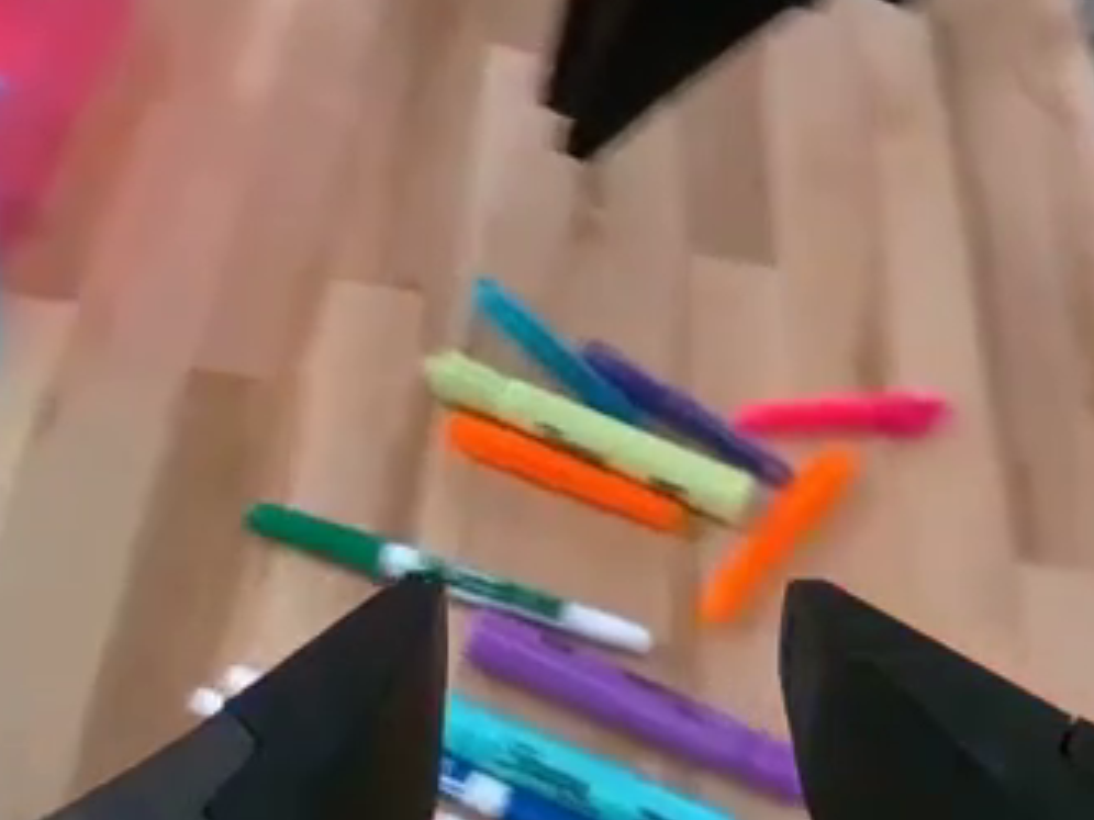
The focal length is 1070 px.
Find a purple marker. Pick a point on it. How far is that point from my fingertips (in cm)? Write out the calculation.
Where the fingertips would meet: pixel (635, 634), depth ≈ 11.0 cm
Purple marker: pixel (667, 403), depth ≈ 39.5 cm
Forward = object depth - fingertip depth = 39.5 - 11.0 = 28.5 cm
Right of the fingertips ≈ 3.8 cm
Down from the fingertips ≈ -3.5 cm
Straight-line distance = sqrt(forward^2 + right^2 + down^2) = sqrt(28.5^2 + 3.8^2 + (-3.5)^2) = 29.0 cm
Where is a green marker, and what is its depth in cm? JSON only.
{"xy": [314, 535], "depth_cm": 34.6}
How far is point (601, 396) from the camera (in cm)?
39.4
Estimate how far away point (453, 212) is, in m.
0.43
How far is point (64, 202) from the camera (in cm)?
40.2
